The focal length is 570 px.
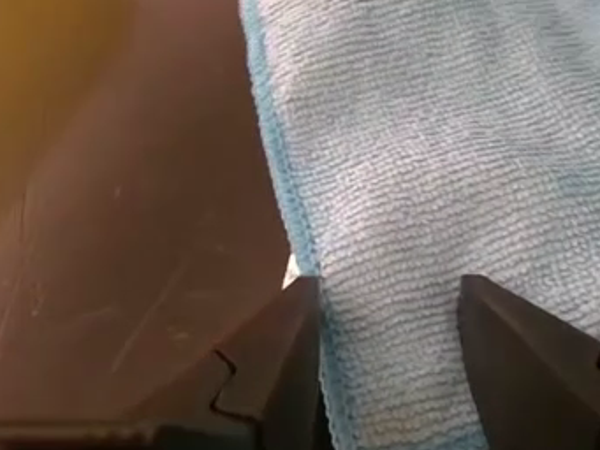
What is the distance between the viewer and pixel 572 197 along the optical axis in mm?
118

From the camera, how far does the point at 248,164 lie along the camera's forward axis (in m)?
0.153

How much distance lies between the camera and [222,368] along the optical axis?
7.0 cm

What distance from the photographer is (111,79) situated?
7.27 inches

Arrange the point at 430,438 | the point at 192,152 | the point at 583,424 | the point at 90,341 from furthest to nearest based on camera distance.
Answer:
the point at 192,152 → the point at 90,341 → the point at 430,438 → the point at 583,424

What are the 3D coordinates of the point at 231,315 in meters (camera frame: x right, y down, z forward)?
(-0.015, 0.020, 0.131)

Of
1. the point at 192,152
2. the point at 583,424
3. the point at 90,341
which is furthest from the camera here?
the point at 192,152

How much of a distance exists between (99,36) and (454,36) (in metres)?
0.123

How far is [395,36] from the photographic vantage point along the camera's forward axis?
14.4 cm

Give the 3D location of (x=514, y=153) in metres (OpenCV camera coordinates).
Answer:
(0.048, -0.016, 0.125)

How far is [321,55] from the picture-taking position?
0.143 m

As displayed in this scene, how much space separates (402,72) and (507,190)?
42mm

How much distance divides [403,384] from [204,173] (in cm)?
7.9

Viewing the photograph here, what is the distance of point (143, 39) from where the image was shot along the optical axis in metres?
0.192

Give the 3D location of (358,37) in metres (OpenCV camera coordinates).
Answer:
(0.015, -0.048, 0.144)

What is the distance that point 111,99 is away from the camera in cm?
17.9

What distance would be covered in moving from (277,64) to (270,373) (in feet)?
0.323

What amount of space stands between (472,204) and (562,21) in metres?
0.063

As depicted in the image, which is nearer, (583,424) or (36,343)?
(583,424)

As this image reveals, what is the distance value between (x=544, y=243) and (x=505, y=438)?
0.150 ft

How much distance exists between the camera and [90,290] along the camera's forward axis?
14.3 cm

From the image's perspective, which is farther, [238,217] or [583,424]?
[238,217]

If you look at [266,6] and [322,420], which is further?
[266,6]
